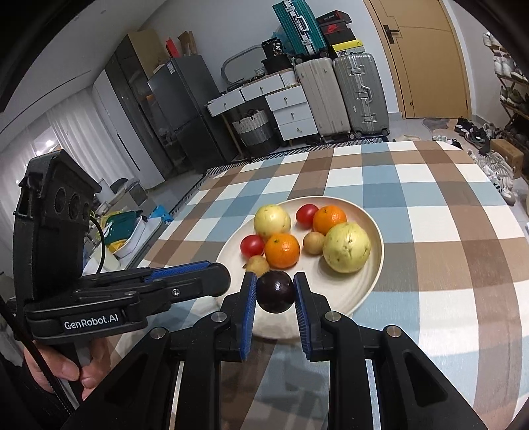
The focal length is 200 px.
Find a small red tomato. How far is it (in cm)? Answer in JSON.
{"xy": [305, 212], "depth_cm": 26.4}
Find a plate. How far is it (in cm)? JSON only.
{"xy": [346, 291], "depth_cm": 18.7}
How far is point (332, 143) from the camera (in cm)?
173.0
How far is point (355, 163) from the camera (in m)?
0.369
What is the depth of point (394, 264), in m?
0.189
